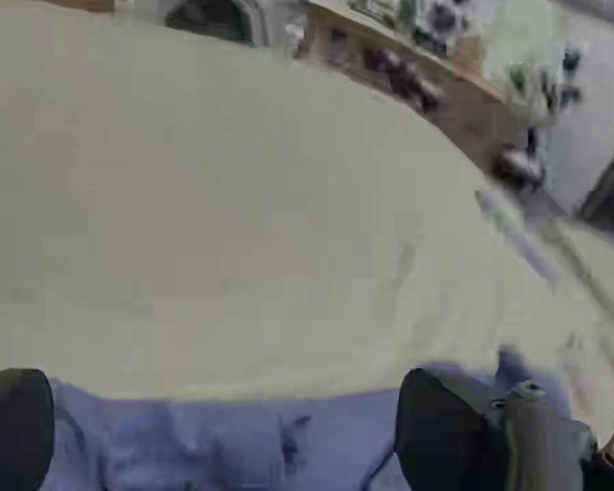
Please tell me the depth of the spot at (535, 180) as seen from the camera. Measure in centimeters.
roughly 369.4 centimeters
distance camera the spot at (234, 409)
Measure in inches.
roughly 9.4 inches
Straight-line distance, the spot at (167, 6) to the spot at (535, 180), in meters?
roughly 3.875 meters
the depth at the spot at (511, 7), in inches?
roughly 169.2 inches
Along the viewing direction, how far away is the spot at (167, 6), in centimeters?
roughly 114.2 centimeters
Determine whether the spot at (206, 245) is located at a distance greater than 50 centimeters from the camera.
no
